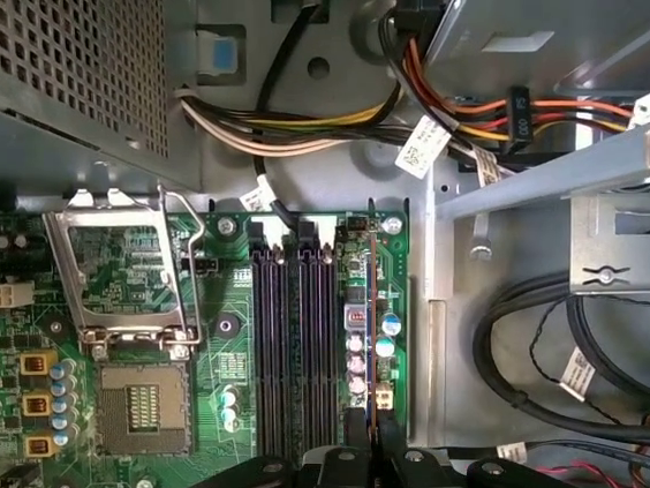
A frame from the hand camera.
Q: 20 millimetres of clearance, enough for the open processor socket? Reply YES or NO.
A: NO
Q: Please give distance of the ram at column 371, row 329 from the open processor socket at column 143, row 397. [millimeters] Roughly is fine.
A: around 106 millimetres
